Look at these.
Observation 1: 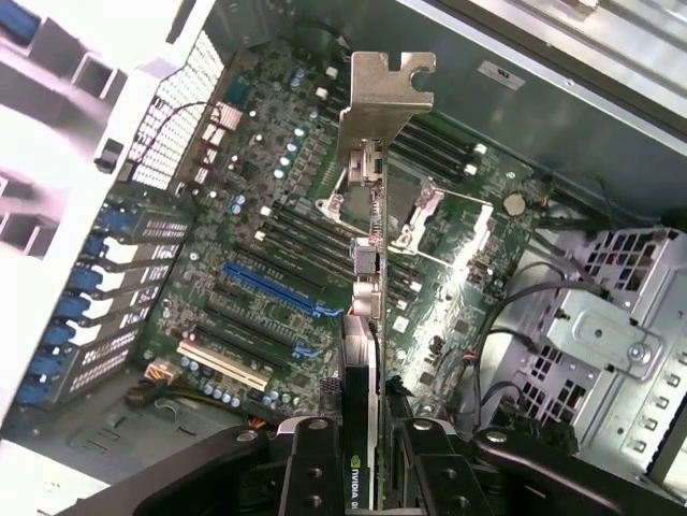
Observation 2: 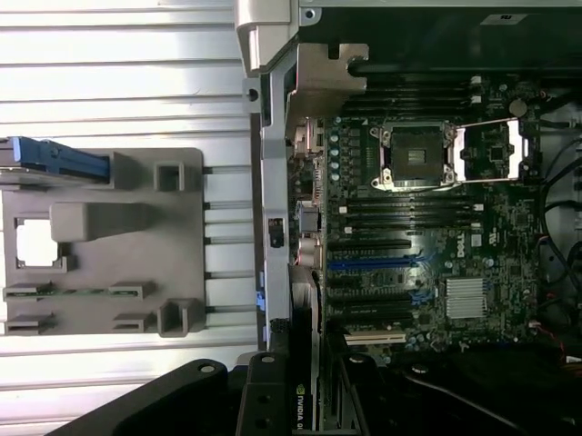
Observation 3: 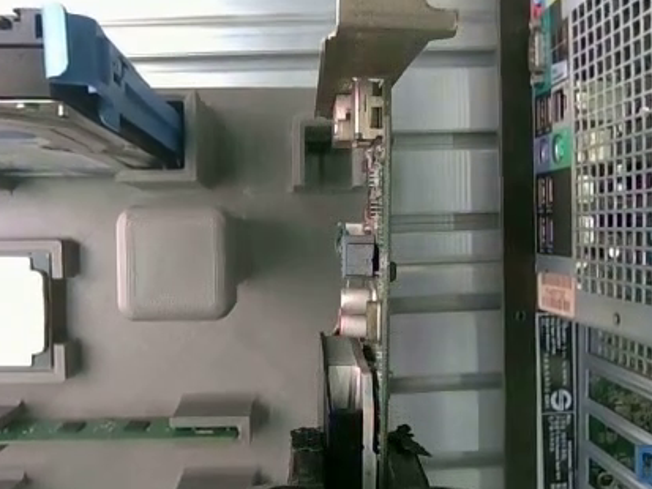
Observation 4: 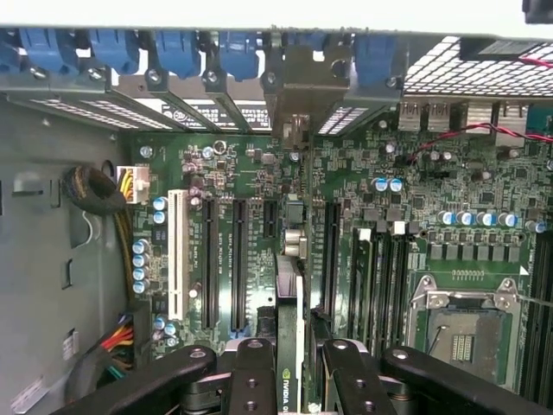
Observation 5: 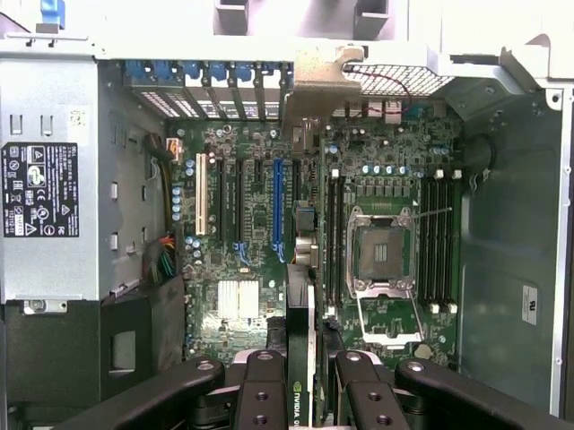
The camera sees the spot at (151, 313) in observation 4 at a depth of 9.2 inches.
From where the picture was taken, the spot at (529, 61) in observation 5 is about 9.7 inches away.
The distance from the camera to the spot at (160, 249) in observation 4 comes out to 9.1 inches.
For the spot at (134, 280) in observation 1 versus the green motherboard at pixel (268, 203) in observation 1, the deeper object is the green motherboard at pixel (268, 203) in observation 1.
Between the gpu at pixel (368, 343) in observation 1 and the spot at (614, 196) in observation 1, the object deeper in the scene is the spot at (614, 196) in observation 1.
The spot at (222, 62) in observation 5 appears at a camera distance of 9.4 inches.
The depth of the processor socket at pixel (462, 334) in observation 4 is 9.2 inches.
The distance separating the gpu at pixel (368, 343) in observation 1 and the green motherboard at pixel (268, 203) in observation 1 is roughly 10.4 inches.
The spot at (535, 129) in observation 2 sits 15.6 inches from the camera.
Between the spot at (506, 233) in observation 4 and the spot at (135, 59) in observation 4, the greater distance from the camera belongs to the spot at (506, 233) in observation 4.
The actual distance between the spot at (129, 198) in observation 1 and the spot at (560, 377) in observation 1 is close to 14.5 inches.
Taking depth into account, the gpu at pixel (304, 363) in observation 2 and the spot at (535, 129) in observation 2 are 15.9 inches apart.
